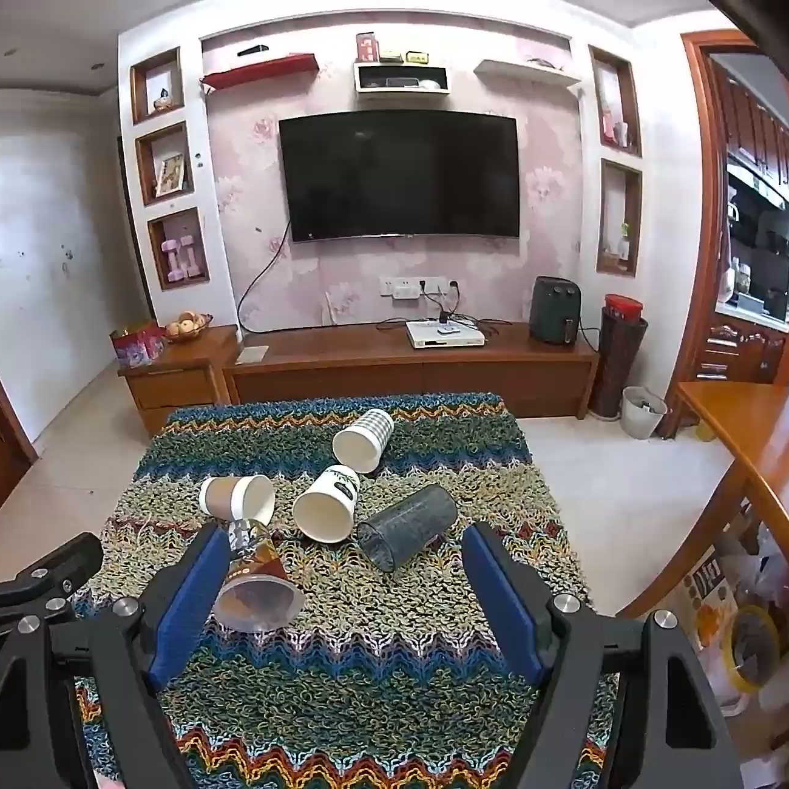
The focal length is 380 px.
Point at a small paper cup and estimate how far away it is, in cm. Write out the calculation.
Location: (323, 510)
Edge pixels: (297, 498), (354, 507)
Span in the image = √((354 - 297)² + (507 - 498)²) = 58 px
Actual span ≈ 6.6 cm
Depth = focal length × actual span / span in the image = 380 × 6.6 / 58 = 43.2 cm
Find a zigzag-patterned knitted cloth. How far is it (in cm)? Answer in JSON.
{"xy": [387, 686], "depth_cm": 29.6}
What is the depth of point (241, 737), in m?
0.254
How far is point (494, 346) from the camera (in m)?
1.545
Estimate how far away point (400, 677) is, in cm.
30.2
